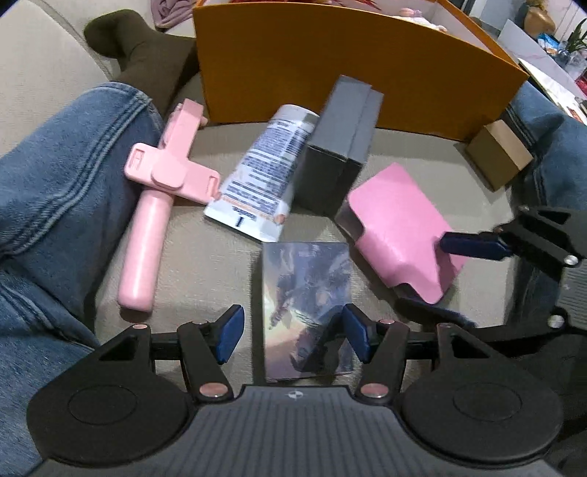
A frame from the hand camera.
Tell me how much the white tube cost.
I can't tell its price from a photo.
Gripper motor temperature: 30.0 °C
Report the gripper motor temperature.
30.0 °C
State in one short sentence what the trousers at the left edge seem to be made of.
They seem to be made of blue denim.
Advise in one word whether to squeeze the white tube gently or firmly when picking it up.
Gently
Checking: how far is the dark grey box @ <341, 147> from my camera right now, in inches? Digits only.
5.5
